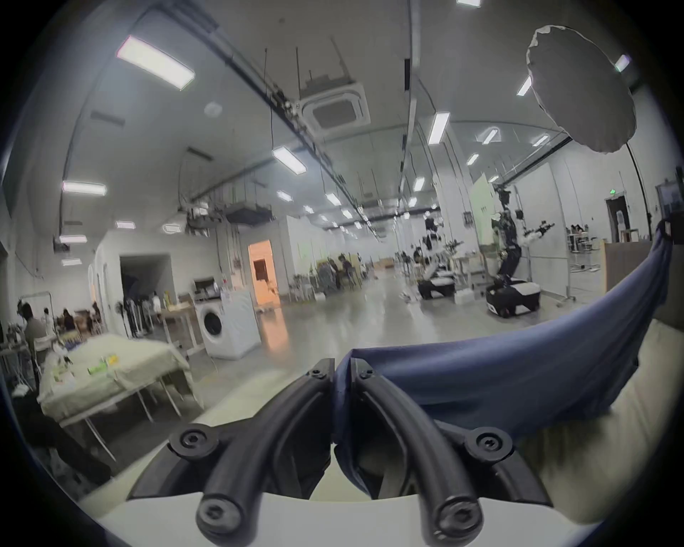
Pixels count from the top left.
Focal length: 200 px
the spot at (x=379, y=333) depth estimate	2.49 m
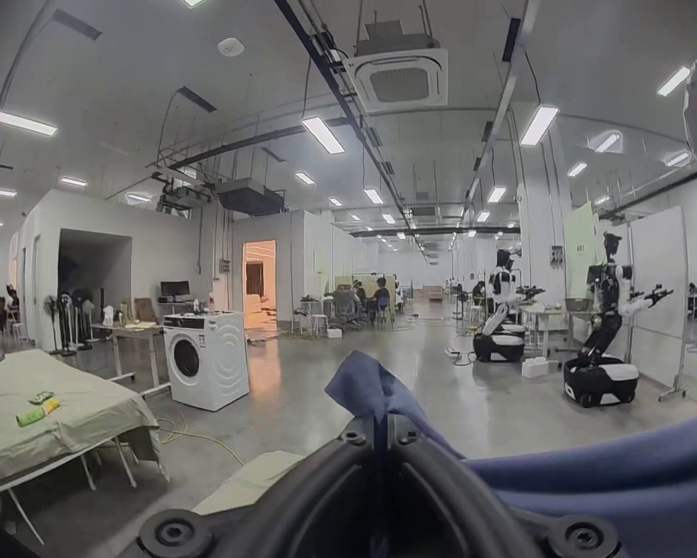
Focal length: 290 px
the spot at (x=444, y=85) depth estimate	2.63 m
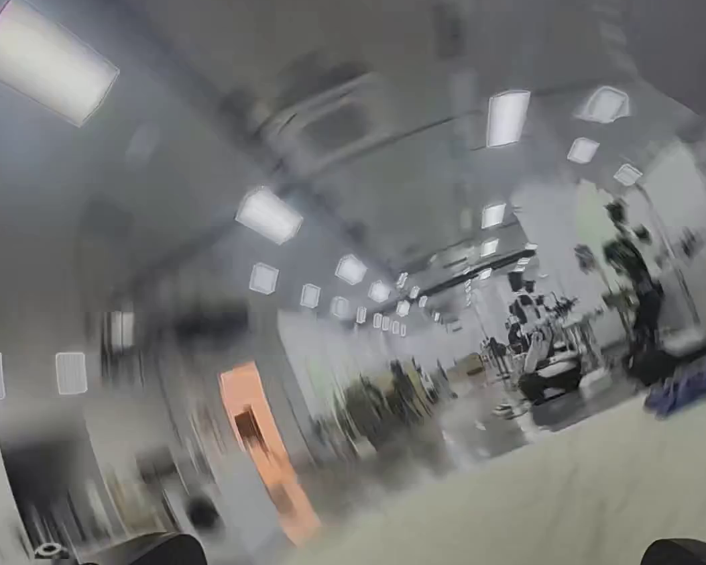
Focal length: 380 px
the spot at (x=497, y=447) depth estimate	2.86 m
